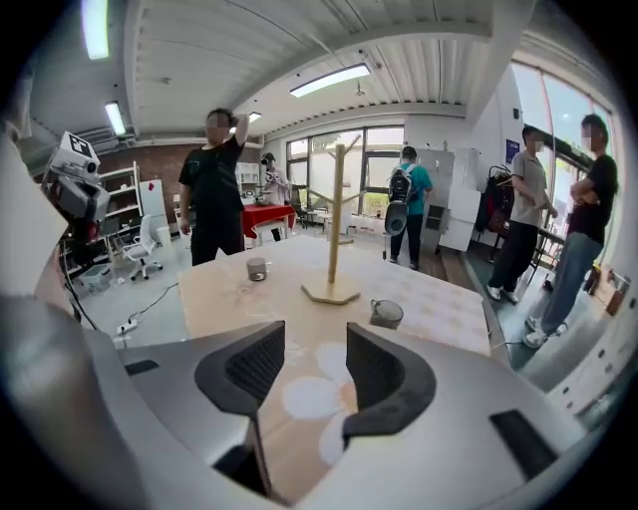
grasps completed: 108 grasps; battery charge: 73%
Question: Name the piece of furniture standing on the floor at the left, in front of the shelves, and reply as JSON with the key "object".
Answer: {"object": "white office chair"}

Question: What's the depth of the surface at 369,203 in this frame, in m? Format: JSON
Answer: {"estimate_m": 3.41}

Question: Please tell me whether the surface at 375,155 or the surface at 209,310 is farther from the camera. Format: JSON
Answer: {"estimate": "surface at 375,155"}

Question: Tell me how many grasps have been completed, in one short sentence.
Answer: 108 grasps have been completed.

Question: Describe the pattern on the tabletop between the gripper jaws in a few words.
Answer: Large white flower petals

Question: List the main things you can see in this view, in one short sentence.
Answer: I can see a table with a wooden stand and two mugs, black gripper jaws, several people, a white office chair, shelves and large windows.

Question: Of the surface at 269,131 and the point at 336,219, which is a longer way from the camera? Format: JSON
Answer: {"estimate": "surface at 269,131"}

